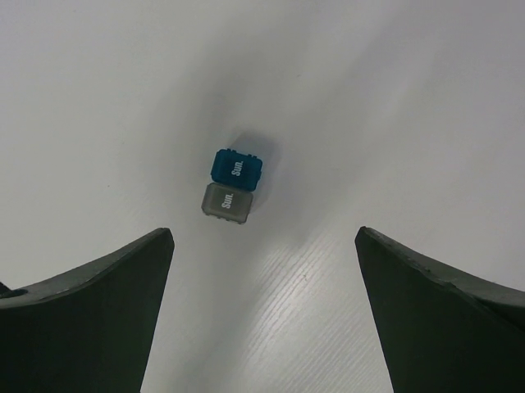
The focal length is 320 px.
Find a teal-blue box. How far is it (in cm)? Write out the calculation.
Location: (235, 169)
Opposite edges: (213, 163), (260, 176)
Span in the image = sqrt((260 - 213)**2 + (176 - 163)**2) = 49 px
Real span ~ 4.0 cm
Depth = focal length * real span / span in the image = 320 * 4.0 / 49 = 26.1 cm
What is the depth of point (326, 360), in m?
0.293
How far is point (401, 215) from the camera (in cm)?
29.5
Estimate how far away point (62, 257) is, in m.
0.287
